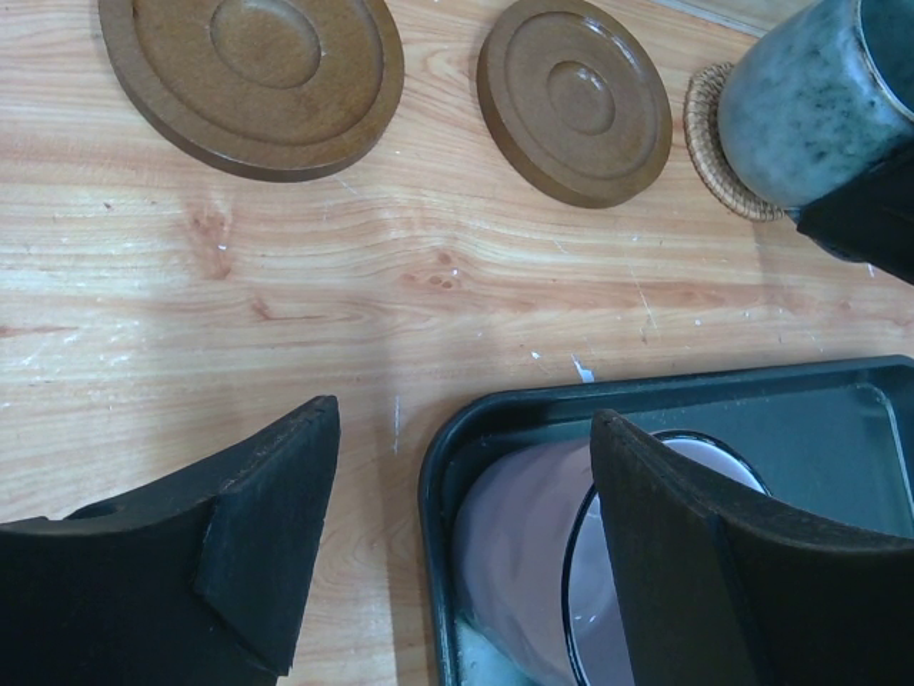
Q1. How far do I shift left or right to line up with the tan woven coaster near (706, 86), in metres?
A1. 0.135 meters right

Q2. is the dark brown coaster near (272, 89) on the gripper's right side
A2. no

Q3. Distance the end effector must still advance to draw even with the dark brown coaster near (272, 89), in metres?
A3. approx. 0.127 meters

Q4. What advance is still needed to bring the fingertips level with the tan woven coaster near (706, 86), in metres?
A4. approx. 0.243 meters

